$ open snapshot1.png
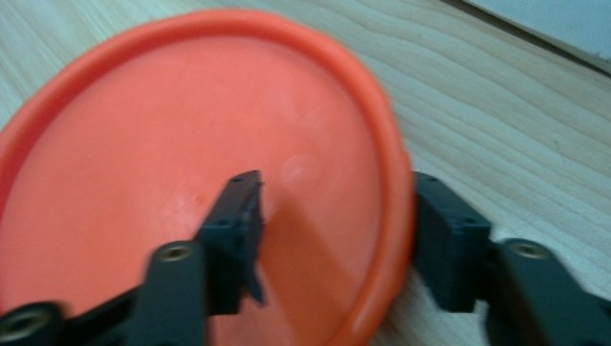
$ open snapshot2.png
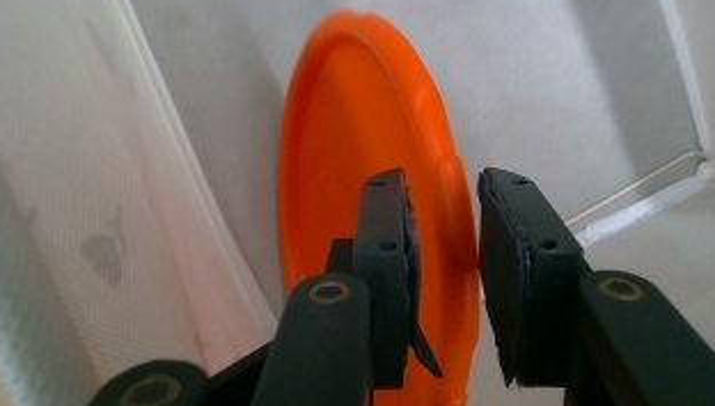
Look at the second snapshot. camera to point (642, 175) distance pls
276 mm

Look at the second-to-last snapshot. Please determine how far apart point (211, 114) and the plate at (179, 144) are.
17 mm

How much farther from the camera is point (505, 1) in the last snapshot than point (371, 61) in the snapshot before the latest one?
109 mm

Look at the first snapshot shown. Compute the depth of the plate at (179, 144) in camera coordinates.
120 mm

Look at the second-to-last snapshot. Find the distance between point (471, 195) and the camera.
112 mm

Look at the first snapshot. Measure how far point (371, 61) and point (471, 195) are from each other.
74 mm

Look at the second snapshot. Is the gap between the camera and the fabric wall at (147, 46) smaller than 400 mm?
yes

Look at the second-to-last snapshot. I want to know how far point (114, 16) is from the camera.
178 mm

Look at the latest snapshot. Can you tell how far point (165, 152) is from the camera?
236 mm

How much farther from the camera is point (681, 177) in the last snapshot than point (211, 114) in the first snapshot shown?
154 mm

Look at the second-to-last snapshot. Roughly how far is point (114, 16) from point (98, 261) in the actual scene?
149 mm

